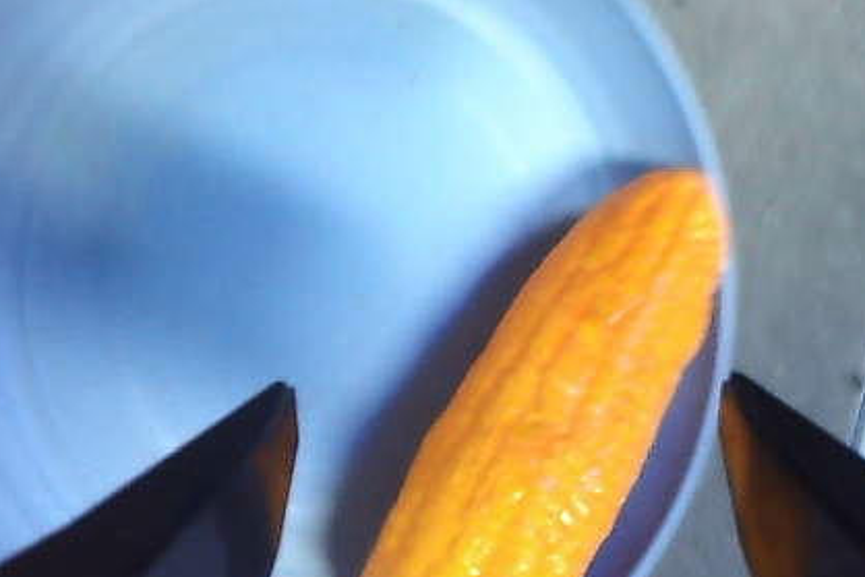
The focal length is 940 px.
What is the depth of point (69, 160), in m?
0.230
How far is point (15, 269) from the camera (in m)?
0.217
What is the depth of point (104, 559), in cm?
8.0
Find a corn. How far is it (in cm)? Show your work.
Position in the image: (549, 429)
Endpoints: (462, 382), (640, 469)
Span in pixels = sqrt((640 - 462)^2 + (469 - 382)^2) = 198 px
Physical span: about 4.8 cm
Distance from the camera = focal length * physical span / span in pixels = 940 * 4.8 / 198 = 22.8 cm
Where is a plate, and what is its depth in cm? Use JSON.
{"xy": [207, 199], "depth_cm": 24.2}
